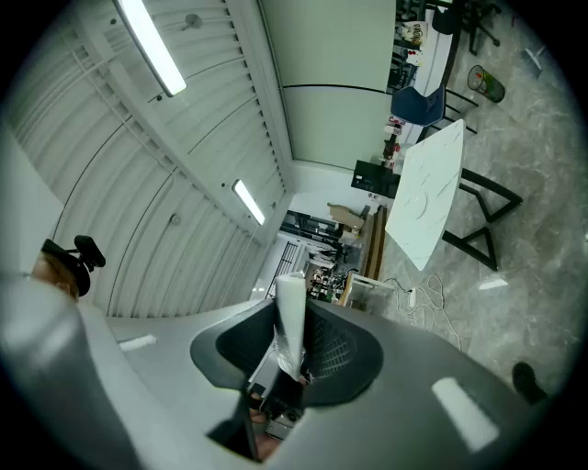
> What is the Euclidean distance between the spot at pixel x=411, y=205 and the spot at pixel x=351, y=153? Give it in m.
~2.72 m
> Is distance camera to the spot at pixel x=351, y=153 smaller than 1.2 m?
no
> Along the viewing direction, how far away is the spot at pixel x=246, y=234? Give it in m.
~3.22 m
